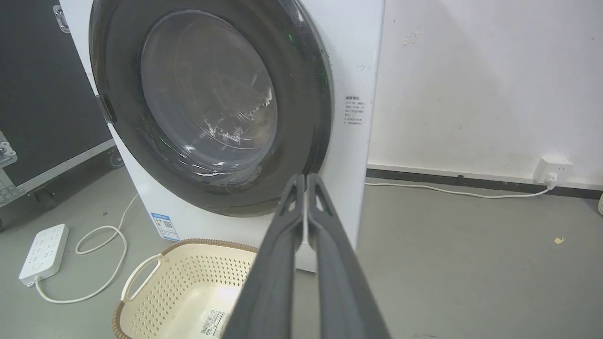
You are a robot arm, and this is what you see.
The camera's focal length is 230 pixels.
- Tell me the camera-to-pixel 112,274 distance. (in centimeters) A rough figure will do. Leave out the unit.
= 67
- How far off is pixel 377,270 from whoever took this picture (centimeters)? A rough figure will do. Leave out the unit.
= 66
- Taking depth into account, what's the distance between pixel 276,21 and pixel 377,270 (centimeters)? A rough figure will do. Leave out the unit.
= 65
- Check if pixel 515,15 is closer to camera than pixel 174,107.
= nope
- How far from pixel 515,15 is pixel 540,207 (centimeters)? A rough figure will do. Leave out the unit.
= 67
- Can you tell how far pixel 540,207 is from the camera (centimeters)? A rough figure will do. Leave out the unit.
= 80
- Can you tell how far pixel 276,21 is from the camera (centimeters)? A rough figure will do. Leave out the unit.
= 31
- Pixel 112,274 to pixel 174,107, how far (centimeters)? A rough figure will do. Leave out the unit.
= 56
